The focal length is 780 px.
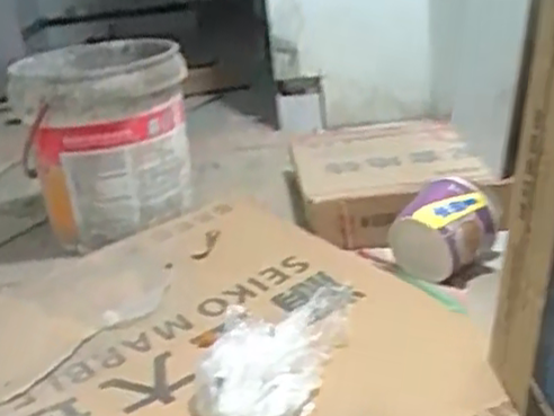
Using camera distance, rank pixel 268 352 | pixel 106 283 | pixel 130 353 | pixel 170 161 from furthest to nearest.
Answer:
pixel 170 161 → pixel 106 283 → pixel 130 353 → pixel 268 352

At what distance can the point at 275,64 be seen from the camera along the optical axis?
6.218 feet

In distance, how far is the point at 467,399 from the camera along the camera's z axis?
907 mm

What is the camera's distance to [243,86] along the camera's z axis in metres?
2.371

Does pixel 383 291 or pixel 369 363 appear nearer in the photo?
pixel 369 363

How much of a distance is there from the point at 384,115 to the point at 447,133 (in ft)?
1.318

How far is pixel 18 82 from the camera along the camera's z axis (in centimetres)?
138.1

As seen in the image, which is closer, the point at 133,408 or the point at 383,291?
the point at 133,408

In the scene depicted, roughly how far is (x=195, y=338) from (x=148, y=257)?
1.187 ft

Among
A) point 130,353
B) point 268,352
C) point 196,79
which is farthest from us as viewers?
point 196,79

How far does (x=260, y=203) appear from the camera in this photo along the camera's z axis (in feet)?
4.712

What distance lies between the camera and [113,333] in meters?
1.136

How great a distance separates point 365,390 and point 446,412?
0.104m

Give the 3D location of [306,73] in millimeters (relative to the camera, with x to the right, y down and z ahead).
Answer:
(76, -342, 1980)

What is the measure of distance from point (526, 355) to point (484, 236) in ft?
1.094

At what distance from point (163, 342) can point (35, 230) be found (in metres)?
0.655

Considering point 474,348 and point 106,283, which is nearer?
point 474,348

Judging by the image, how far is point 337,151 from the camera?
156.5 centimetres

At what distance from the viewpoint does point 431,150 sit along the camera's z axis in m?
1.484

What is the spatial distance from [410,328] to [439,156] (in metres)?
0.490

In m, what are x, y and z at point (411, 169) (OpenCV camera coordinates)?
(0.254, -0.072, 1.463)

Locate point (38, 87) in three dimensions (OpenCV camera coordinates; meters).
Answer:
(-0.413, -0.209, 1.353)

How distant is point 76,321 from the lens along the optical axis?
1.193m
